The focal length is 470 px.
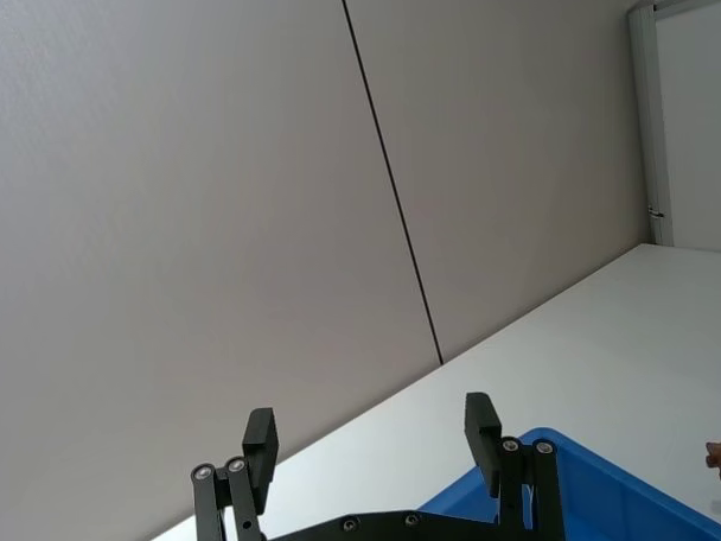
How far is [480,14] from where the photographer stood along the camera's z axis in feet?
1.820

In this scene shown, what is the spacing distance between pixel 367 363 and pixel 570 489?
0.868 feet

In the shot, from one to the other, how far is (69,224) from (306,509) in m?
0.335

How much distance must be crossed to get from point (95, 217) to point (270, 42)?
9.20 inches

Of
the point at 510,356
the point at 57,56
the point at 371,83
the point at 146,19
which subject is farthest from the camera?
the point at 510,356

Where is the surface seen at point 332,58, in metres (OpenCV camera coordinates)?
(-0.029, -0.222, 0.482)

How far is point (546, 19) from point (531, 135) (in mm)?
150

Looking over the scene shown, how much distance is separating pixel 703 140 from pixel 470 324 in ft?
1.326

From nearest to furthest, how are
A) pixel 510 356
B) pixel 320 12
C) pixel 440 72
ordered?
pixel 320 12 < pixel 440 72 < pixel 510 356

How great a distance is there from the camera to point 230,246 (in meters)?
0.463

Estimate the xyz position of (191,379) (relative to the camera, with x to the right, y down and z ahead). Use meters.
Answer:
(-0.168, 0.108, 0.464)

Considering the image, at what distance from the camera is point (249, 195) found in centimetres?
46.4

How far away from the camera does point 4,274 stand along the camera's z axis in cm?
37.6

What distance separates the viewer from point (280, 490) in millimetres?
475

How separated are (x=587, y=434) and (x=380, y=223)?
0.977ft

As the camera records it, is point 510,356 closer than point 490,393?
No

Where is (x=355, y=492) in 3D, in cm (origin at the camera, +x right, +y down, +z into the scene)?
(-0.5, 21.2, 44.9)

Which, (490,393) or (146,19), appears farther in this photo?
(490,393)

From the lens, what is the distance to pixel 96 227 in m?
0.403

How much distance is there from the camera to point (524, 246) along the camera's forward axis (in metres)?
0.655

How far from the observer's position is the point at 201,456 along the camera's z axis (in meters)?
0.481

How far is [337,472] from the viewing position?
18.85 inches
